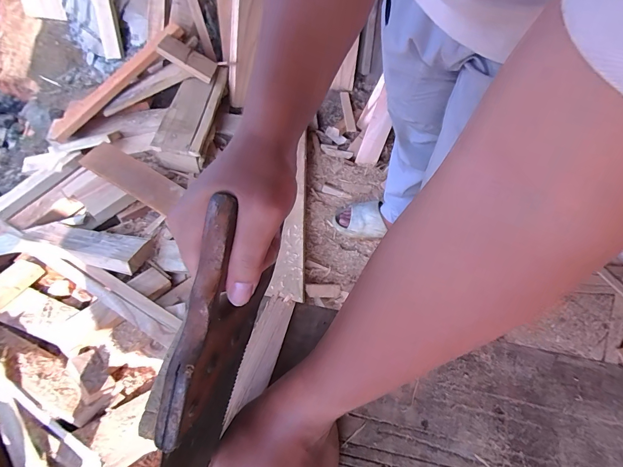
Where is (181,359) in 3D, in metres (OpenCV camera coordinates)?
(-0.083, 0.081, 0.219)

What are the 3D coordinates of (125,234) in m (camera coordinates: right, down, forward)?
(-0.590, 0.004, 1.085)

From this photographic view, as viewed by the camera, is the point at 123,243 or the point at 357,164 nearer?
the point at 123,243

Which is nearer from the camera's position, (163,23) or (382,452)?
(382,452)

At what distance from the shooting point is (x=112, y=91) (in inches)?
53.06

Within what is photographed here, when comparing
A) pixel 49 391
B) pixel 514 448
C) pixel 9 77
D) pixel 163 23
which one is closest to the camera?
pixel 514 448

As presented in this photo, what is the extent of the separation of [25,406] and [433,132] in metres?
1.077

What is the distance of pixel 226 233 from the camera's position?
0.216 meters

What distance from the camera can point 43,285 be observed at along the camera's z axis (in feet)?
3.348

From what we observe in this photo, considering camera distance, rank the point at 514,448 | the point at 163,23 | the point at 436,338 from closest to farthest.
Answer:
the point at 436,338 < the point at 514,448 < the point at 163,23

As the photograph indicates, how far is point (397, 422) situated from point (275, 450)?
0.395 feet

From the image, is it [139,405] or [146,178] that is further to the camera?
[146,178]

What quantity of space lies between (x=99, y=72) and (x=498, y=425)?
194.2cm

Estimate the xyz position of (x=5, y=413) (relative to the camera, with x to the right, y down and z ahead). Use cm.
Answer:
(-67.3, 39.7, 75.2)

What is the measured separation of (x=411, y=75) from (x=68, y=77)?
1.677 metres

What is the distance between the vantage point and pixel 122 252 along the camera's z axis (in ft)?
3.246

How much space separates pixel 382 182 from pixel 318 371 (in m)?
1.065

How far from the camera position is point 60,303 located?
37.63 inches

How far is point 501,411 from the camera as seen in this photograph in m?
0.326

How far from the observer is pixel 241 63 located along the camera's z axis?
133.0 cm

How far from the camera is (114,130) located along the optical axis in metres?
1.331

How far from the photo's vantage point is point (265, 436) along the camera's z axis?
273mm

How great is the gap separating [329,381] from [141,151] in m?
1.374
